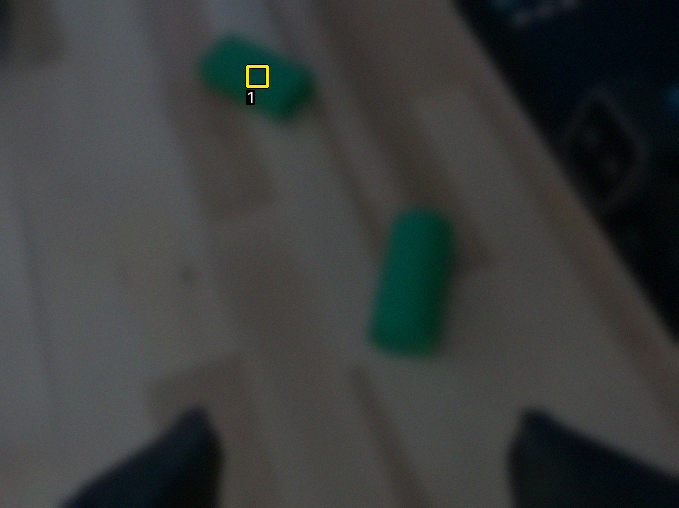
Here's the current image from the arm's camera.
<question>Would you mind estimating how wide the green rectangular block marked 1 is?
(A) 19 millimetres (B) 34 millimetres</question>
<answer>B</answer>
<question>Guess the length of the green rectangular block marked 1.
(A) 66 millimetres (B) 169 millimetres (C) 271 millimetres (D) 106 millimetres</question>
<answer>A</answer>
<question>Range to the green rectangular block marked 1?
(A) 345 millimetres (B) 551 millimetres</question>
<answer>A</answer>
